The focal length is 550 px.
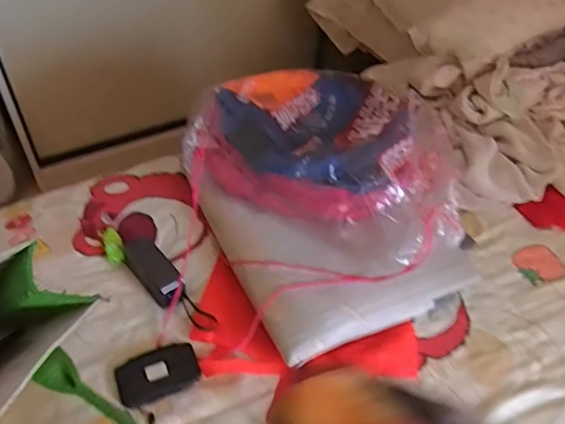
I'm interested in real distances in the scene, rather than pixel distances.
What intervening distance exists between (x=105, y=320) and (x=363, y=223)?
45.6 cm

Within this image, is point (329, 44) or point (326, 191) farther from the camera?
point (329, 44)

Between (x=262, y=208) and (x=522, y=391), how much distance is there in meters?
0.520

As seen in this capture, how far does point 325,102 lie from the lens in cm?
102.2

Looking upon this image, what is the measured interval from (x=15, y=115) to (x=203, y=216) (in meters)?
0.814

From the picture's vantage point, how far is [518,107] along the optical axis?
1160 mm

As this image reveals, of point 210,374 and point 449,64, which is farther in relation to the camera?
point 449,64

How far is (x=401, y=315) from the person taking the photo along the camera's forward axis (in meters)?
0.922

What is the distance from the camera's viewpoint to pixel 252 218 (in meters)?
0.991

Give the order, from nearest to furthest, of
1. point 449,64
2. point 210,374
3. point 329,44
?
point 210,374, point 449,64, point 329,44

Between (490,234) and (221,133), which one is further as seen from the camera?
(490,234)

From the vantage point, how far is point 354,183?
2.881ft

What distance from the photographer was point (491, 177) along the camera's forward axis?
1103mm

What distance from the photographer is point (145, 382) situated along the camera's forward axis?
836 mm

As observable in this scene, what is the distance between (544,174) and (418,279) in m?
0.399

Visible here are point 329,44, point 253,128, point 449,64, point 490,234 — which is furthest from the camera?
point 329,44

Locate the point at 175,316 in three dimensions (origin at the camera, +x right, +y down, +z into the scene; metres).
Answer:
(-0.177, 0.172, 0.908)

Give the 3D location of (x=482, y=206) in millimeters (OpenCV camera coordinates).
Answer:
(395, -11, 1088)

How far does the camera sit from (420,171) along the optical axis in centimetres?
93.2

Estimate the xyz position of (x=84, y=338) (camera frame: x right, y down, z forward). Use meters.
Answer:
(-0.323, 0.207, 0.899)

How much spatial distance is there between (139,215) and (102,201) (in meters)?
0.086

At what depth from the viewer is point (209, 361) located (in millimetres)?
871

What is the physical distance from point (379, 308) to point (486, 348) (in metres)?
0.195
